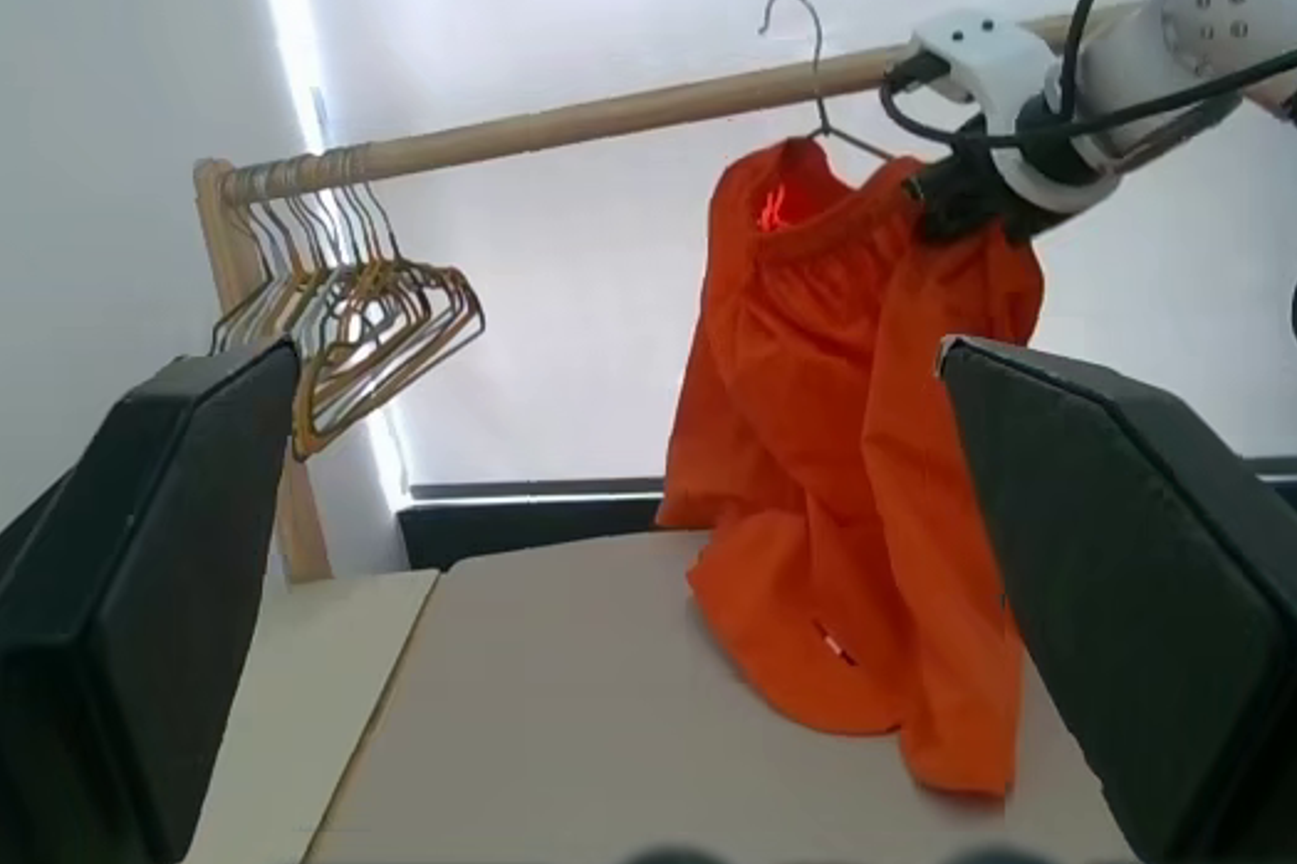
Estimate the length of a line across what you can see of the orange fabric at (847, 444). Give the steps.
Physical span: about 30.2 cm
Edge pixels: (832, 730), (861, 186)
Span in pixels = sqrt((861 - 832)^2 + (730 - 186)^2) = 545 px
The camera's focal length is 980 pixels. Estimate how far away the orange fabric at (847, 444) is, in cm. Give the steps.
Distance = focal length * physical span / span in pixels = 980 * 30.2 / 545 = 54.3 cm
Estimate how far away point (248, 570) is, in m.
0.088
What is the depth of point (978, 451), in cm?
10.0
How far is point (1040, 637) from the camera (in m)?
0.087
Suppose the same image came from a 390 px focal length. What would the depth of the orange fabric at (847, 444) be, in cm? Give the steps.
Distance = focal length * physical span / span in pixels = 390 * 30.2 / 545 = 21.6 cm
